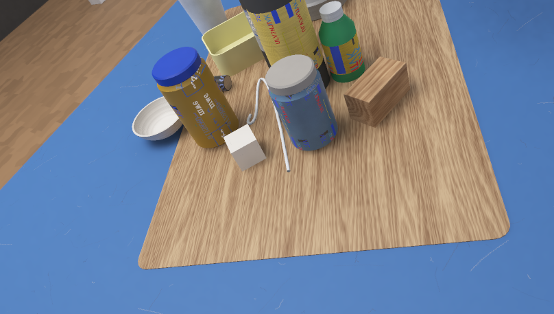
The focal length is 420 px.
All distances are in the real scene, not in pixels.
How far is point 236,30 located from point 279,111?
13.75 inches

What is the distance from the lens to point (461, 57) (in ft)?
1.89

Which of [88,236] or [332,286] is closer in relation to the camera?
[332,286]

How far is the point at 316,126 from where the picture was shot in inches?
20.42

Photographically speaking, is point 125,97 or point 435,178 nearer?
point 435,178

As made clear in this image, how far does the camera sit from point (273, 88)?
48.8cm

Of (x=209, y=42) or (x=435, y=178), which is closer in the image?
(x=435, y=178)

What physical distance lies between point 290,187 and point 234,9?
1.769 ft

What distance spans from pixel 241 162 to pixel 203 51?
366mm

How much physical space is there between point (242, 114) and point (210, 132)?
0.258 ft

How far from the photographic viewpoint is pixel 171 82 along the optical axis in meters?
0.54

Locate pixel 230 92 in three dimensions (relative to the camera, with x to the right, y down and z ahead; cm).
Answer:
(-7.9, -10.8, 71.1)

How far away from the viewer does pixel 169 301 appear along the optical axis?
18.83 inches

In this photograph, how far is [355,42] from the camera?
58.6 centimetres

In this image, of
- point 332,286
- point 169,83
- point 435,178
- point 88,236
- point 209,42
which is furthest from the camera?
point 209,42

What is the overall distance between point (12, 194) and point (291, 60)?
21.97 inches

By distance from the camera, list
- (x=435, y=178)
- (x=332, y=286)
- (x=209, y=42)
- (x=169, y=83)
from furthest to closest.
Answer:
(x=209, y=42) → (x=169, y=83) → (x=435, y=178) → (x=332, y=286)

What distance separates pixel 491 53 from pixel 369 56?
167 mm

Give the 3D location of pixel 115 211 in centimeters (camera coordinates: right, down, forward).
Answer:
(-23.4, 7.8, 61.3)

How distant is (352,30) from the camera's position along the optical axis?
1.877 ft

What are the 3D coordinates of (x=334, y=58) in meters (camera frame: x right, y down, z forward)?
(0.082, -0.139, 0.595)

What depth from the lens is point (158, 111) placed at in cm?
72.1

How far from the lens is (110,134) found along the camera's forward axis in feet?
2.48
